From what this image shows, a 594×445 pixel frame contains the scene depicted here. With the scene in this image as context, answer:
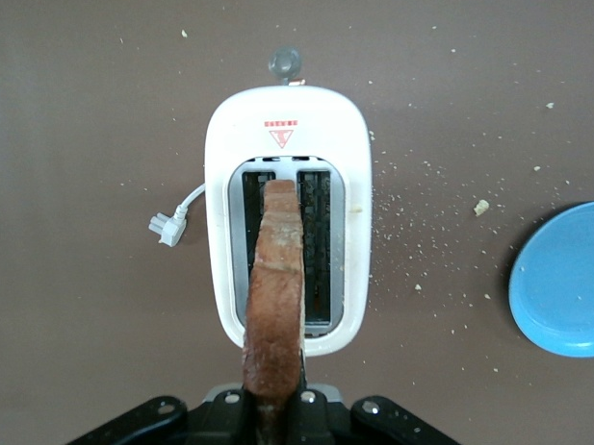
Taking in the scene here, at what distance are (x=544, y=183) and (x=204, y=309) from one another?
440mm

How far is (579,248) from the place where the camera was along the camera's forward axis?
43.3 cm

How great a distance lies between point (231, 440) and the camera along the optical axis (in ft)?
0.294

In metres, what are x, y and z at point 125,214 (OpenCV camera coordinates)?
(-0.210, -0.009, 0.459)

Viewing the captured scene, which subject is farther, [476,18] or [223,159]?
[476,18]

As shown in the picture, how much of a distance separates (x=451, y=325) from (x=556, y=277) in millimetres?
137

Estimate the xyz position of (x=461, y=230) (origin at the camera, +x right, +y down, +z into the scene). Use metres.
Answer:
(0.198, 0.009, 0.443)

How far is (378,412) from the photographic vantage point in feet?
0.344

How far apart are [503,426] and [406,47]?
51.3 centimetres

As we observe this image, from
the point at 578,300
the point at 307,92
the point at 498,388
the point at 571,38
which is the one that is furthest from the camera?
the point at 498,388

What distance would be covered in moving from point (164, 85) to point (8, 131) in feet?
0.647

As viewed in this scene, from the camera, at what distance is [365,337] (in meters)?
0.484

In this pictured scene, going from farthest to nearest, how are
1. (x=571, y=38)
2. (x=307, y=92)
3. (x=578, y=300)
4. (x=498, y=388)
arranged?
(x=498, y=388), (x=578, y=300), (x=571, y=38), (x=307, y=92)

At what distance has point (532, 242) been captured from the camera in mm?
429

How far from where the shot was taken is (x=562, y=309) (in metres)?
0.454

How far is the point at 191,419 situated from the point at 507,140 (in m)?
0.434

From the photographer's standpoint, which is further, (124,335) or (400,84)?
(124,335)

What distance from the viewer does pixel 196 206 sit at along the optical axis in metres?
0.452

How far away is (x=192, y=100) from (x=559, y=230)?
0.449 meters

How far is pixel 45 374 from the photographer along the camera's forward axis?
52.0 cm

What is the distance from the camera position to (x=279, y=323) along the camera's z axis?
0.113 metres

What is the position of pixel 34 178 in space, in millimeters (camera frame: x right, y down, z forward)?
(-318, -54, 454)

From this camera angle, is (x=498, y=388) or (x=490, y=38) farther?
(x=498, y=388)
